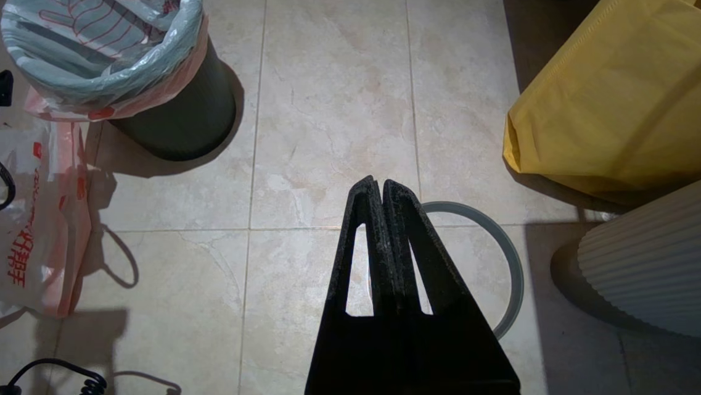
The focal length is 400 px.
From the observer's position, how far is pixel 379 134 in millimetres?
756

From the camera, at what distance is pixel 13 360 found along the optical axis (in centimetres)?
64.0

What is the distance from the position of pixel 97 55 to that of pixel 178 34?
132 mm

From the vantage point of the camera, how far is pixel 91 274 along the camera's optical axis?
682 mm

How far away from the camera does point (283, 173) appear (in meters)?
0.734

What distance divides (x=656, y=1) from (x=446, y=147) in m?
0.380

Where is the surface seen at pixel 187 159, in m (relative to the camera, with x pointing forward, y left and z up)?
(0.745, 0.307, 0.071)

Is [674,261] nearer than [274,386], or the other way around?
[674,261]

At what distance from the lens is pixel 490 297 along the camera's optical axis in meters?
0.656

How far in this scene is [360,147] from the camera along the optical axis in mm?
747

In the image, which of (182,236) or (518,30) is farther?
(518,30)

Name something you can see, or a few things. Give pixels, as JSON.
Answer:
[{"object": "grey ring", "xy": [505, 262]}]

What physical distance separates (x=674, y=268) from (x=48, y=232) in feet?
2.844

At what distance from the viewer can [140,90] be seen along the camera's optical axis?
0.513m

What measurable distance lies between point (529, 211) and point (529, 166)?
0.285 feet

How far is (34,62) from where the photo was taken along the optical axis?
0.536 metres

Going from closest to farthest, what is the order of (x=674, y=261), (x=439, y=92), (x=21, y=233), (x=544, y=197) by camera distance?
1. (x=674, y=261)
2. (x=21, y=233)
3. (x=544, y=197)
4. (x=439, y=92)

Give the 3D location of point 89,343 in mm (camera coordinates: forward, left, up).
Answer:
(645, 434, -242)
